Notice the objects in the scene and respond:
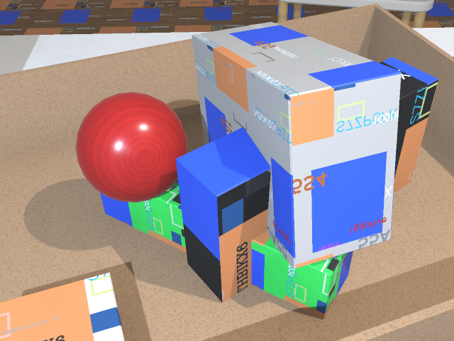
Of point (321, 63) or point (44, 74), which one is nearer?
point (321, 63)

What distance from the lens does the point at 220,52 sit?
326 mm

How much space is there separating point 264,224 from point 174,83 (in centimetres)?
19.8

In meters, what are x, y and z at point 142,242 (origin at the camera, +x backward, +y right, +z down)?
(-0.372, -0.059, 0.051)

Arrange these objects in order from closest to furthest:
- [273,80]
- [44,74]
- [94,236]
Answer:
1. [273,80]
2. [94,236]
3. [44,74]

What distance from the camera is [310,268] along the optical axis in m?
0.30

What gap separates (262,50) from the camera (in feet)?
1.05

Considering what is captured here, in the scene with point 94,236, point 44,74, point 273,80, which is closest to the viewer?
point 273,80

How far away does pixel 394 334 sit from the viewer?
0.776 feet

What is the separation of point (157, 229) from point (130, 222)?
2.5 centimetres

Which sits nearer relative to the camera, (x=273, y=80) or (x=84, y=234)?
(x=273, y=80)

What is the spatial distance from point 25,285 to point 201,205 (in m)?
0.14

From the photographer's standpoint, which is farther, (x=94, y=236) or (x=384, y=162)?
(x=94, y=236)

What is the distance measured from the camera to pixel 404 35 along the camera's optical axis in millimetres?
457

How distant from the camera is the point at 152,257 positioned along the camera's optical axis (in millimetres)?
361

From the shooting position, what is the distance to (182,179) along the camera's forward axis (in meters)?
0.30

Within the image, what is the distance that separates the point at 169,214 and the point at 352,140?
0.14 meters

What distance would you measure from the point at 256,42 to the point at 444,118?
0.623ft

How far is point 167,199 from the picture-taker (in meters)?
0.34

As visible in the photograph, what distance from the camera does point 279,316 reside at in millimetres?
323

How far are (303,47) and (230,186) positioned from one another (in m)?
0.10

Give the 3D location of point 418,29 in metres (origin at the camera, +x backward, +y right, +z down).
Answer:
(-0.614, 0.223, -0.164)

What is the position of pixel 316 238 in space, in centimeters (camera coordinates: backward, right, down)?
(-28.5, 4.8, 3.6)
